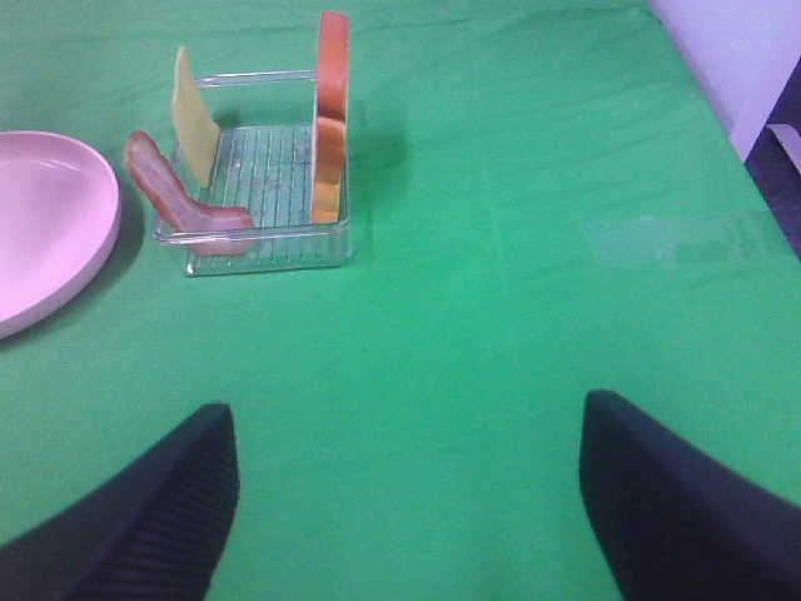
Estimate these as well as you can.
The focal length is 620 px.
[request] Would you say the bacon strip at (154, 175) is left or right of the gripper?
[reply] left
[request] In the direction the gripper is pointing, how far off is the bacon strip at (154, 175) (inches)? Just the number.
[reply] 12.8
